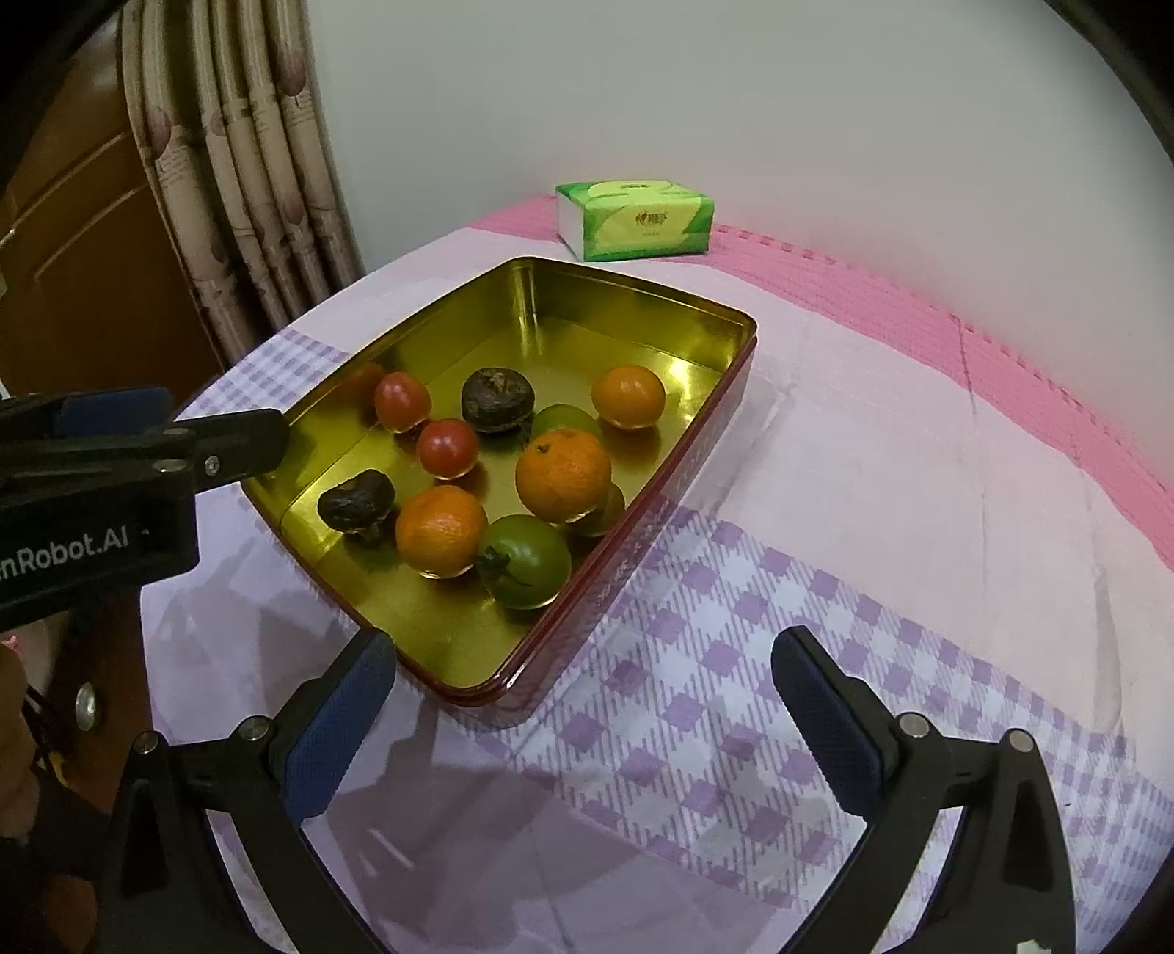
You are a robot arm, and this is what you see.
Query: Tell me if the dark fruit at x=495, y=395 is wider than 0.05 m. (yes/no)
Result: No
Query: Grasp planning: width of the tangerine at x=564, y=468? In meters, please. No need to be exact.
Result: Just about 0.04 m.
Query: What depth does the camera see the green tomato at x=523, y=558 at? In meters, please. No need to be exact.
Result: That's 0.16 m.
